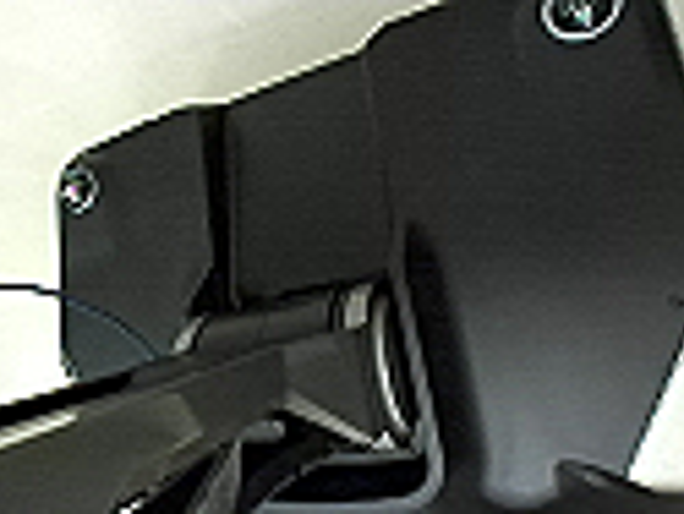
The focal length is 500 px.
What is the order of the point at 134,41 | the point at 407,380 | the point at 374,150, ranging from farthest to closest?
the point at 134,41
the point at 374,150
the point at 407,380

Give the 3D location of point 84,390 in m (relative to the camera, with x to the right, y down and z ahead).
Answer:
(-0.111, 0.058, 0.208)

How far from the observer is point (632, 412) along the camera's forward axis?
351 mm

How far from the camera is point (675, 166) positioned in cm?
35.8

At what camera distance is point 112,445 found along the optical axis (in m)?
0.170

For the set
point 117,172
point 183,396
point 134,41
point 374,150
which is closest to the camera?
point 183,396

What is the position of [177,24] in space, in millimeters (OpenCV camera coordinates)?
(-290, -411, 860)

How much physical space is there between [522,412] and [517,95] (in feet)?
0.805

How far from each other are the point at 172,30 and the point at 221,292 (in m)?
0.601

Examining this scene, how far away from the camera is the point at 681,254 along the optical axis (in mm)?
352

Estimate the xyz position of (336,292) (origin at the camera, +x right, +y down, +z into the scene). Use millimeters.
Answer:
(-4, 26, 365)

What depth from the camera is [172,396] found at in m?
0.199

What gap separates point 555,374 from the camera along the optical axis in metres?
0.369

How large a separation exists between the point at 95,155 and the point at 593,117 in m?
0.518

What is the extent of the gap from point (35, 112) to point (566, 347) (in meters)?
1.057

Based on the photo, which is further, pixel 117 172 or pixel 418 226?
pixel 117 172

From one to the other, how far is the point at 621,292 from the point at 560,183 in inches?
3.58

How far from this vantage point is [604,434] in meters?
0.355

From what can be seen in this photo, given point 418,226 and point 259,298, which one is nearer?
point 418,226

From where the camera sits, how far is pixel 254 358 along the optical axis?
261mm

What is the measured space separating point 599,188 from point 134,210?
456mm

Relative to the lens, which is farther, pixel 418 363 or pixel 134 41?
pixel 134 41

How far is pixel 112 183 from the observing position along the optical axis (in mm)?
561
